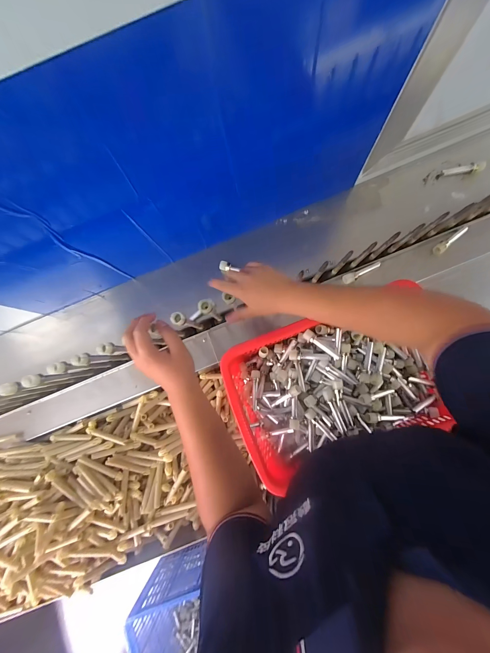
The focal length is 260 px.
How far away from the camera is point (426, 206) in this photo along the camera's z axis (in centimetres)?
63.6

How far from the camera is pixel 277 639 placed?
0.606 feet

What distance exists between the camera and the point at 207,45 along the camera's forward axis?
1.864ft

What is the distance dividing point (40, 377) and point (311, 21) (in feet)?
2.974

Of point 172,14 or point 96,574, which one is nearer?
point 172,14

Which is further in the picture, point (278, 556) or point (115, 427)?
point (115, 427)

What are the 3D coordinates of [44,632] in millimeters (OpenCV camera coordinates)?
(-998, 1524, 1274)

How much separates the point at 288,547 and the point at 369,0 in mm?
902

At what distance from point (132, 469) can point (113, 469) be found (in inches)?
1.72

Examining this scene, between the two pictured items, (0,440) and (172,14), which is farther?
(0,440)

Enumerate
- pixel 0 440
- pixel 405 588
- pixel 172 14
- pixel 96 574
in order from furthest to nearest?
pixel 0 440
pixel 96 574
pixel 172 14
pixel 405 588

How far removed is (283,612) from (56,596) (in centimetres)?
70.2

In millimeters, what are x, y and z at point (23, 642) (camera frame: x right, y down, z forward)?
(-1055, 1507, 1220)

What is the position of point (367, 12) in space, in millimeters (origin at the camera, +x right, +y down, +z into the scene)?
(242, -622, 507)

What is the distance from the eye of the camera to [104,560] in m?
0.580

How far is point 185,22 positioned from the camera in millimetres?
530

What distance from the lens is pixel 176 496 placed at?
0.623 metres

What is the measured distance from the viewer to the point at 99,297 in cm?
70.2

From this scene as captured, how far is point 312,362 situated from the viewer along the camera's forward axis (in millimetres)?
623

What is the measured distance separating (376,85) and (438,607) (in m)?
0.870

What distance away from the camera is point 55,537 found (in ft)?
1.762

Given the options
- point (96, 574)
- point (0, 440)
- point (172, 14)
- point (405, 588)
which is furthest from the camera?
point (0, 440)

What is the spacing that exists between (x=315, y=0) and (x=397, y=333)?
0.675 meters
